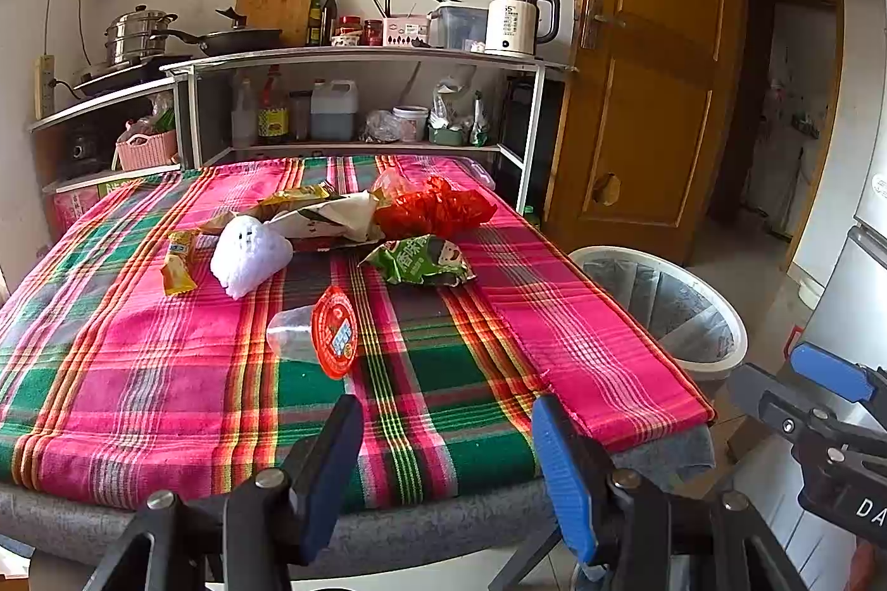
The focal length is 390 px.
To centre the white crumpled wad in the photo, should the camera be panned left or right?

Left.

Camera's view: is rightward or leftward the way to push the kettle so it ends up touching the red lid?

Leftward.

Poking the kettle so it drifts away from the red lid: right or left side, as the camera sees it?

Left.

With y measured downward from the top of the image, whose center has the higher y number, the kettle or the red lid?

The red lid.

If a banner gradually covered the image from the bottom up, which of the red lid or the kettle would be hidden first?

The red lid.

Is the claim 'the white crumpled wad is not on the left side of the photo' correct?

No.

